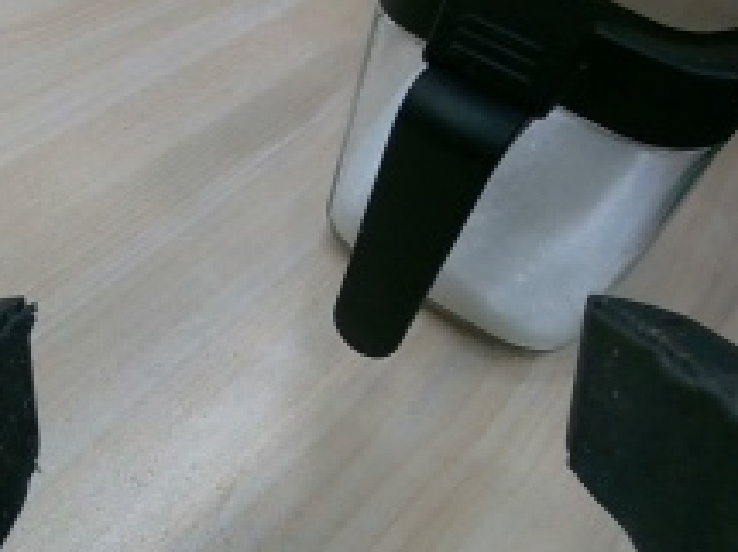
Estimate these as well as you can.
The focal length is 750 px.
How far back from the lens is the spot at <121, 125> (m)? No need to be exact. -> 0.21 m.
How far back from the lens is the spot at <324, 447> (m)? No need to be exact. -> 0.16 m.
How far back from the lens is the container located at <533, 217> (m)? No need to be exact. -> 0.17 m.
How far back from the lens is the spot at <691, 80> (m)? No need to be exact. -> 0.14 m.
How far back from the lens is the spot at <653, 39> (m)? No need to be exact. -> 0.12 m.
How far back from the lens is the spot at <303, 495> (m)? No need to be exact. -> 0.15 m.
